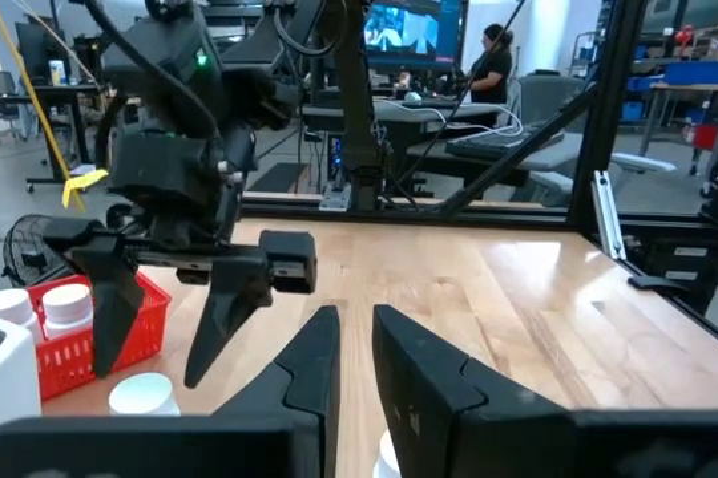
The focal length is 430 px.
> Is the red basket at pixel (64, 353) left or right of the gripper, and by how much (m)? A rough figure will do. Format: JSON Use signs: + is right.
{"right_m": -0.21}
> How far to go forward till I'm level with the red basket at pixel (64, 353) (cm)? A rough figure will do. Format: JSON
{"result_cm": 20}
